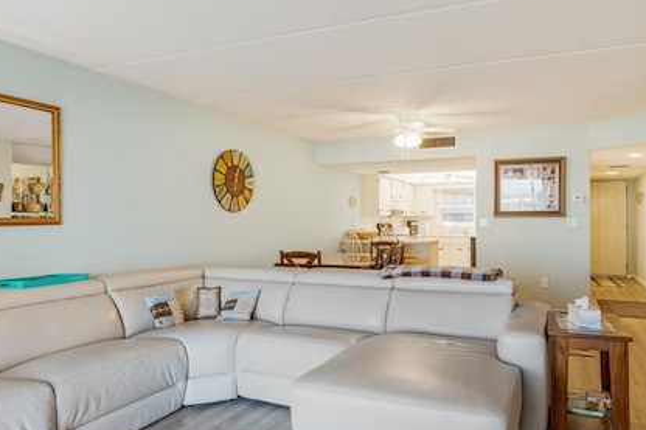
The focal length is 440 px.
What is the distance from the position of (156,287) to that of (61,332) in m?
0.77

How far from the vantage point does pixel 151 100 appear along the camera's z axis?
13.3 ft

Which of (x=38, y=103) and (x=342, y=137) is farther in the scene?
(x=342, y=137)

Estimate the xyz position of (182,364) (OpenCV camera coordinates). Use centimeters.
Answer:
(-89, 97, 290)

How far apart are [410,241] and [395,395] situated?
5.61 m

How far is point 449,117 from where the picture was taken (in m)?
4.73

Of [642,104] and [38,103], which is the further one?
[642,104]

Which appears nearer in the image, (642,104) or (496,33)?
(496,33)

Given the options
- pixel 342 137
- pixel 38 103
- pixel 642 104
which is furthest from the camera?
pixel 342 137

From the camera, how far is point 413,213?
30.8ft

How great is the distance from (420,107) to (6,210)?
3467 millimetres

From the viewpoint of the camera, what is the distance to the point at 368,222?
26.3ft

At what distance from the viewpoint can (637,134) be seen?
14.8 ft

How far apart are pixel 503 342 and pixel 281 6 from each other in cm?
214

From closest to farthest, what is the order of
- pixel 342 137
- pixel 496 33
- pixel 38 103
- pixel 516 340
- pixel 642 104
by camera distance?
pixel 516 340 → pixel 496 33 → pixel 38 103 → pixel 642 104 → pixel 342 137

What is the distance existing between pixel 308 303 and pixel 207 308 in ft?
2.67

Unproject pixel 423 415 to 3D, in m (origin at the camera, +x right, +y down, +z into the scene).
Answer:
(0.40, 0.80, 1.70)

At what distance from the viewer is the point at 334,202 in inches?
274

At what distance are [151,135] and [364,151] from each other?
2916 millimetres

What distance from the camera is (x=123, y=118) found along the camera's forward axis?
3811 mm

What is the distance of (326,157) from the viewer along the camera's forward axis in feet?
20.8

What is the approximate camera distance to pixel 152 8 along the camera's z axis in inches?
99.0

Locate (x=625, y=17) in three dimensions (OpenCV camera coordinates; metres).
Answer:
(1.69, -1.10, 2.36)
